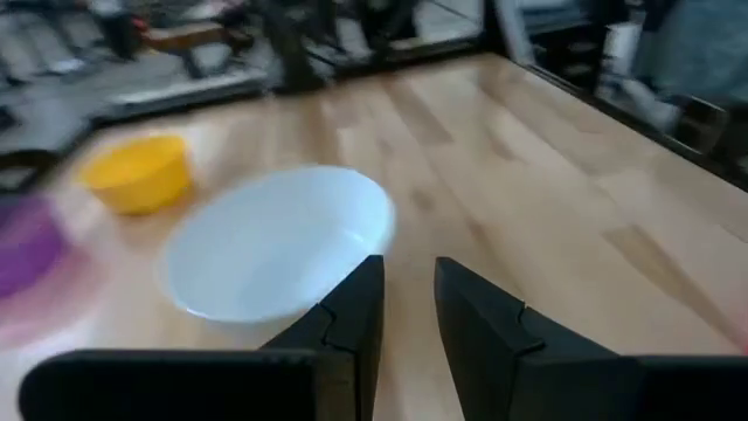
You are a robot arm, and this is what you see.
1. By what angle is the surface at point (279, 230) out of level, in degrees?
66
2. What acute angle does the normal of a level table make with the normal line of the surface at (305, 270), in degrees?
4
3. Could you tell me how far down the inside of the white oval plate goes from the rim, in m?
0.06
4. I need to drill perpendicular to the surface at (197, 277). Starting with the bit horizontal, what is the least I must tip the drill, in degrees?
19
